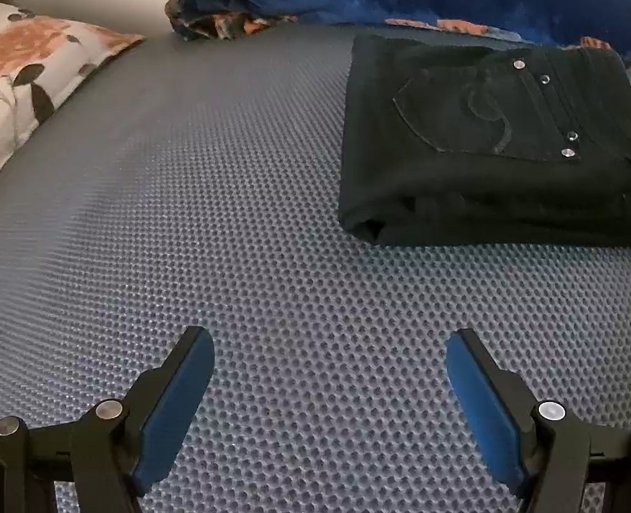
Now determine: point (178, 199) or point (449, 455), which is farther from the camera?
Point (178, 199)
Compare point (271, 216) with point (212, 166): which one is closer to the camera?
Point (271, 216)
Which is nearer in depth, point (81, 144) or point (158, 191)?
Point (158, 191)
